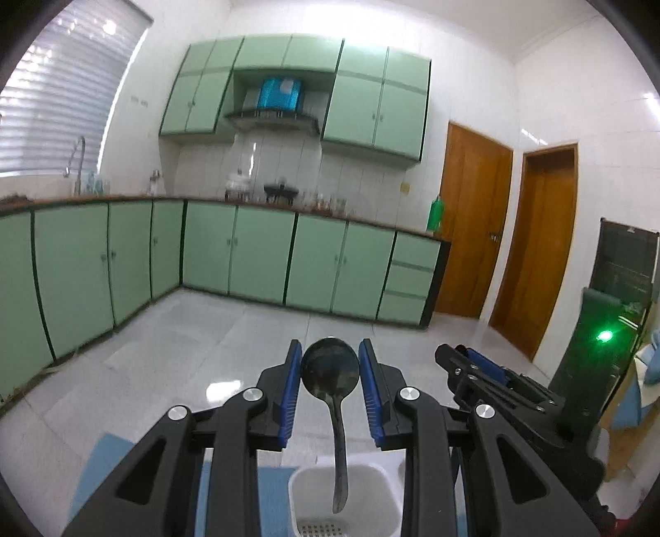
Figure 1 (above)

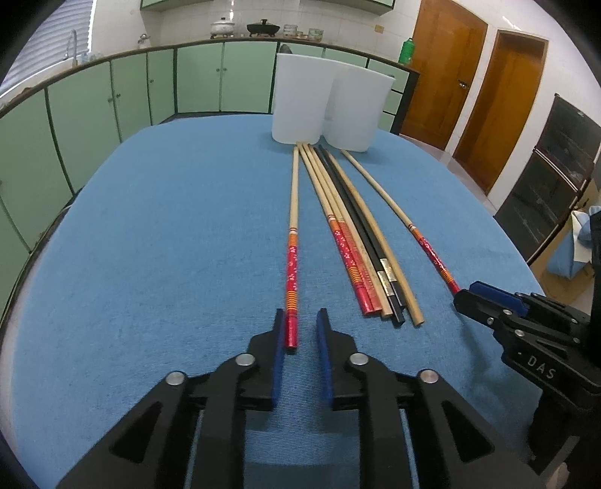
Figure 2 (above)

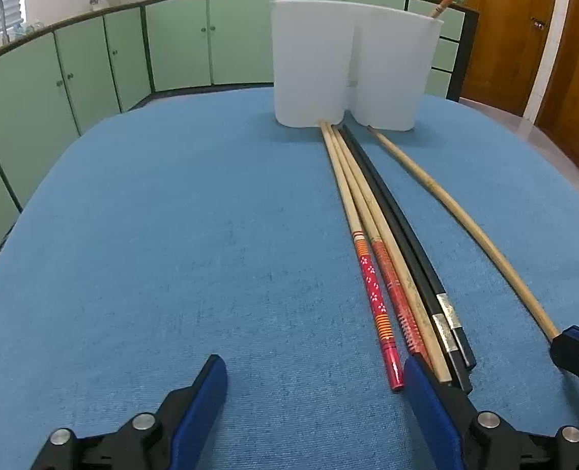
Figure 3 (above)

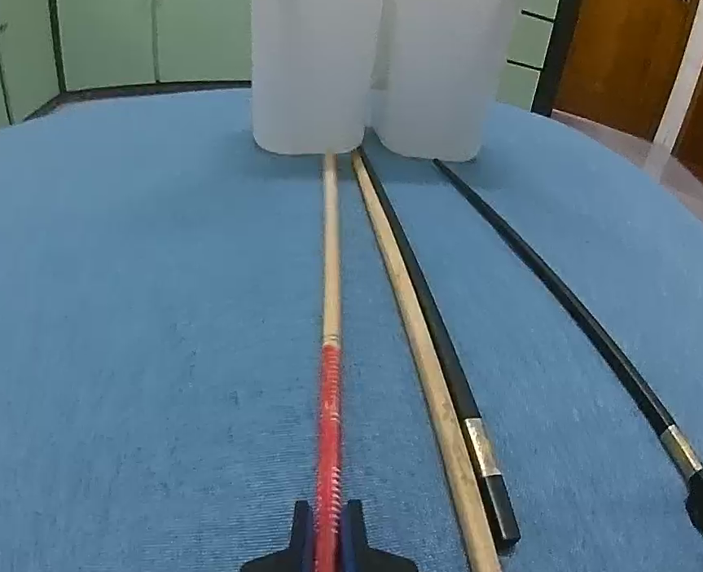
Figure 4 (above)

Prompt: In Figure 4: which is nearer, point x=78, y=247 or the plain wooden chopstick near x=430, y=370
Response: the plain wooden chopstick near x=430, y=370

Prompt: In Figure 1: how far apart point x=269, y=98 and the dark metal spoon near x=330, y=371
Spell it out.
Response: eight feet

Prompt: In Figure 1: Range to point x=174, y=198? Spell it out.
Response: five feet

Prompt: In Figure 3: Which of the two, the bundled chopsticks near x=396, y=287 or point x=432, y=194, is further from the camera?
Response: point x=432, y=194

